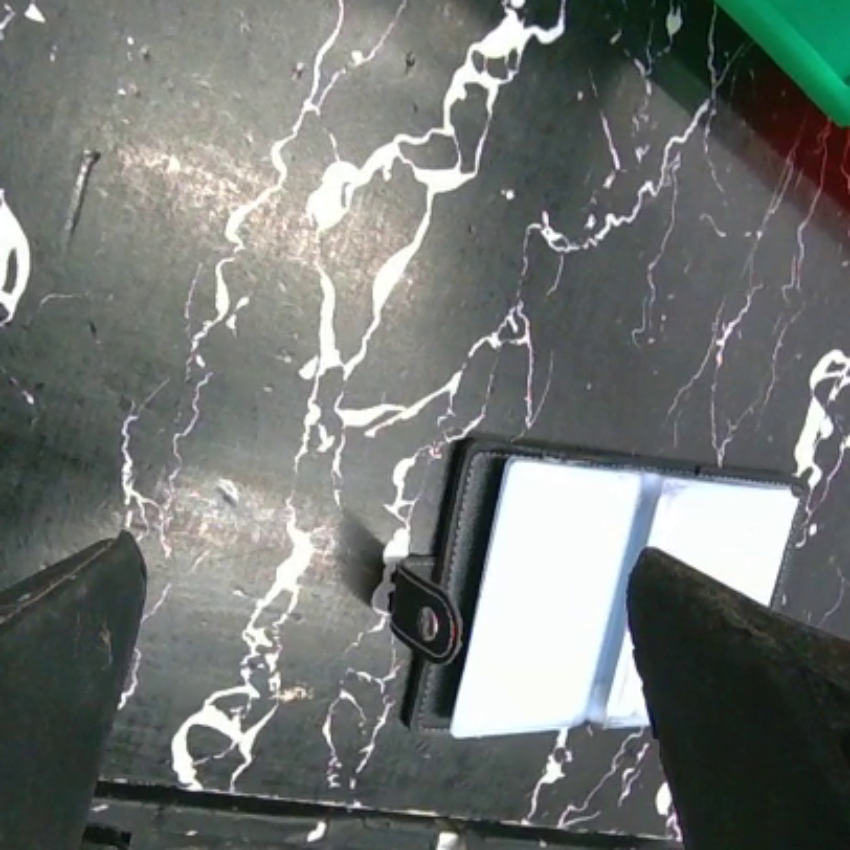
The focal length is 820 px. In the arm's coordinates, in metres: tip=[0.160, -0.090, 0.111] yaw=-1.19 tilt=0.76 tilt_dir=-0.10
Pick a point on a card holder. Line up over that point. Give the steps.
Card holder: pixel (417, 604)
Spot straight below the gripper: (247, 460)
Error right in the image ≈ 0.043 m
Error up in the image ≈ -0.041 m
Image right, in the arm's axes = (cos(yaw), sin(yaw)) = (cos(-1.19), sin(-1.19)) = (0.372, -0.928)
Image up, in the arm's axes = (-sin(yaw), cos(yaw)) = (0.928, 0.372)
Move = error right × image right + error up × image up = 0.043 × (0.372, -0.928) + (-0.041) × (0.928, 0.372) = (-0.022, -0.055) m
Target = tip + move = (0.160, -0.090) + (-0.022, -0.055) = (0.138, -0.145) m
Length of the move = √((-0.022)² + (-0.055)²) = 0.059 m
Already lined up (within 0.02 m)? 0.059 ≥ 0.02, so no
